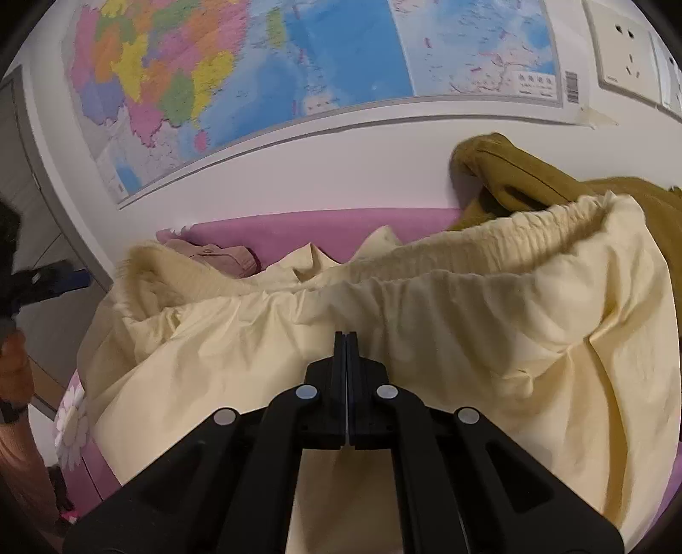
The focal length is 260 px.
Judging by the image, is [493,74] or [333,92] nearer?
[493,74]

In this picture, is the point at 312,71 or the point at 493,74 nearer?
the point at 493,74

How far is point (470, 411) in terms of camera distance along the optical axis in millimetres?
63

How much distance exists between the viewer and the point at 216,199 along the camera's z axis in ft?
1.078

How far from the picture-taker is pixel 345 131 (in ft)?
0.777

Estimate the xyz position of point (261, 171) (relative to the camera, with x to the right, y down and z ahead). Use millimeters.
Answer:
(-97, -125, 282)

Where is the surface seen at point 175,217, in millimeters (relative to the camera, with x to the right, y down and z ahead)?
(-314, -112, 410)

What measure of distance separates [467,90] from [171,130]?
388 mm

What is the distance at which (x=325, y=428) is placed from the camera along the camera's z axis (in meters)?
0.065

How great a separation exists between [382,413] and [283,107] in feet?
0.925

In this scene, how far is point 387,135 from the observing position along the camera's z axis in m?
0.228

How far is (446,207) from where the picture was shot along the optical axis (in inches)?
10.08

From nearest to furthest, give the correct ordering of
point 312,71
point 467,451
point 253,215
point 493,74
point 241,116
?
1. point 467,451
2. point 493,74
3. point 312,71
4. point 241,116
5. point 253,215

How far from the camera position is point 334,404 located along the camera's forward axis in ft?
0.243

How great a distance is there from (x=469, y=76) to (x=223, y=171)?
0.301m

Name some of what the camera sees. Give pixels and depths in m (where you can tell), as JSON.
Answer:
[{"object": "elastic waistband", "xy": [469, 256]}, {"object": "cream cloth", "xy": [469, 341]}, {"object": "pink bed", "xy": [320, 226], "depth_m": 0.292}, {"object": "map", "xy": [299, 64], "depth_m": 0.192}]

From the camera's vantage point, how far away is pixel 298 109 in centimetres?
23.0

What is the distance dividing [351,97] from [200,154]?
0.228m
